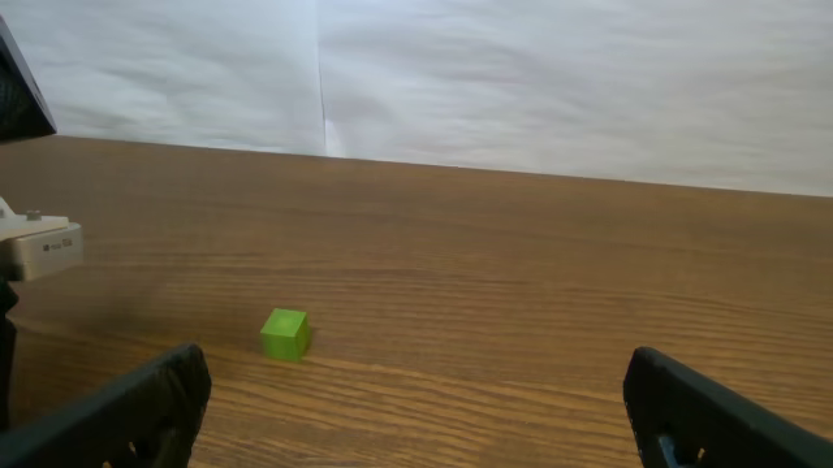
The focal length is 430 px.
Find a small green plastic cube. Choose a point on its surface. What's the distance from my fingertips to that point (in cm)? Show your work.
Where the fingertips would meet: pixel (415, 369), depth: about 9.9 cm
Small green plastic cube: pixel (284, 332), depth: about 30.5 cm
Forward = object depth - fingertip depth = 30.5 - 9.9 = 20.6 cm
Right of the fingertips: about -9.3 cm
Down from the fingertips: about 3.7 cm
Straight-line distance = sqrt(forward^2 + right^2 + down^2) = sqrt(20.6^2 + (-9.3)^2 + 3.7^2) = 22.9 cm
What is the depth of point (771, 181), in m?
0.578
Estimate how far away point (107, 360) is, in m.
0.313
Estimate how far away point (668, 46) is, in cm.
51.5
